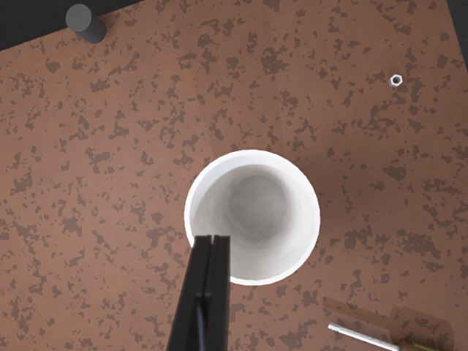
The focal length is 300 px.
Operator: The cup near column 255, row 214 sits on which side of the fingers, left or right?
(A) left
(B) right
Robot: B
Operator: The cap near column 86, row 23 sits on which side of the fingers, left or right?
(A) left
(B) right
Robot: A
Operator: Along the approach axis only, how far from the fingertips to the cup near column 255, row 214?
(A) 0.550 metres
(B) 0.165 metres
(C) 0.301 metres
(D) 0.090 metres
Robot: B
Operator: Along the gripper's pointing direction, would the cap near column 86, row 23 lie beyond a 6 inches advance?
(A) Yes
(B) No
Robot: A
